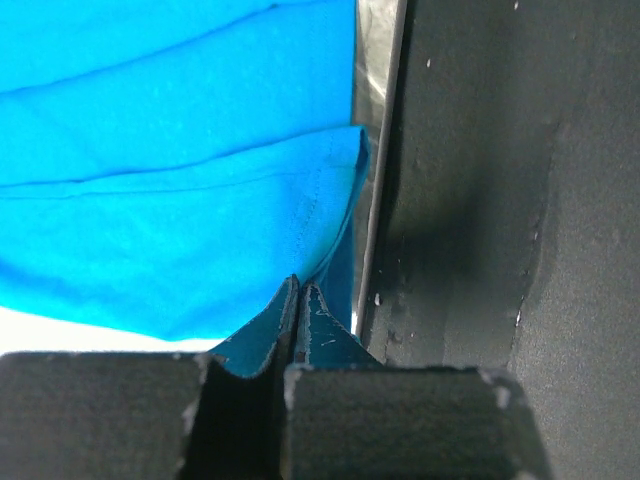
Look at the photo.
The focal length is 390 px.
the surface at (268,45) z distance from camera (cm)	18.9
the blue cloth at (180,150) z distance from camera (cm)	21.6
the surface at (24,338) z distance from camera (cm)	29.3
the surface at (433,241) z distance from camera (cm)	17.0
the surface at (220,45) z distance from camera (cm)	19.9
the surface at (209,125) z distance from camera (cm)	20.7
